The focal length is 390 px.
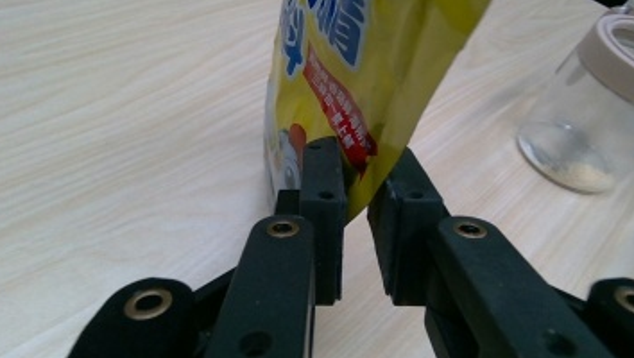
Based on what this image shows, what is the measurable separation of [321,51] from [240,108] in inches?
6.69

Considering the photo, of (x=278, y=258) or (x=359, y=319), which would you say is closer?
(x=278, y=258)

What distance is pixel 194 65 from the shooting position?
0.289 m

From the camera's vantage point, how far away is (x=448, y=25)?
0.062 meters

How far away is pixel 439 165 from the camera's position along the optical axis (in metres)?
0.265

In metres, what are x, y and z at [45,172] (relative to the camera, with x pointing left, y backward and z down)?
(0.148, -0.215, -0.004)

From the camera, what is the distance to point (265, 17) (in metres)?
0.345

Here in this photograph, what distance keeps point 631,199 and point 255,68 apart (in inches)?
11.55

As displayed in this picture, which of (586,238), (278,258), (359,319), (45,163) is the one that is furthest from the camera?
(586,238)

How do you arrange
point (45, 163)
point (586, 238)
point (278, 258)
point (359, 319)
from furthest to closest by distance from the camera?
point (586, 238) > point (45, 163) > point (359, 319) > point (278, 258)

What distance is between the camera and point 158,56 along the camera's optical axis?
0.289 m

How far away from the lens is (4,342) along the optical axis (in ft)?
0.538

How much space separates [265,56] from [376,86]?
24.4 cm

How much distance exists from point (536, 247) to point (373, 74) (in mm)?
205

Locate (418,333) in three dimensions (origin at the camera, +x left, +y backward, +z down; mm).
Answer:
(-50, -192, 77)

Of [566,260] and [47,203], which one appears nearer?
[47,203]

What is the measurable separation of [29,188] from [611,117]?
0.332 meters

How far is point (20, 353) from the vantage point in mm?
162

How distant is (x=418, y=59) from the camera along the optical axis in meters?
0.070

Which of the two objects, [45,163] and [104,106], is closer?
[45,163]

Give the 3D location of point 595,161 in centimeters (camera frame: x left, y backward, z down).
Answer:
(-18.3, -24.9, -1.1)

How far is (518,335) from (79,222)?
21.0 centimetres

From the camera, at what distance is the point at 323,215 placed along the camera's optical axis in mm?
81
